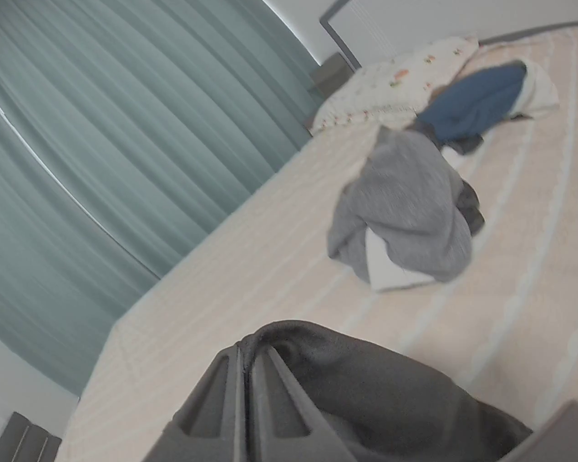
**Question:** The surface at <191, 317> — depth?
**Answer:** Roughly 0.572 m.

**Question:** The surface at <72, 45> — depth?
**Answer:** Roughly 0.750 m.

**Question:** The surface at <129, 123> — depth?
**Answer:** Roughly 1.026 m.

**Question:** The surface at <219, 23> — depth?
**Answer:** Roughly 1.069 m.

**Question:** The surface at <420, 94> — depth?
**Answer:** Roughly 0.546 m.

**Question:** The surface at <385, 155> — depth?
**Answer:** Roughly 0.306 m.

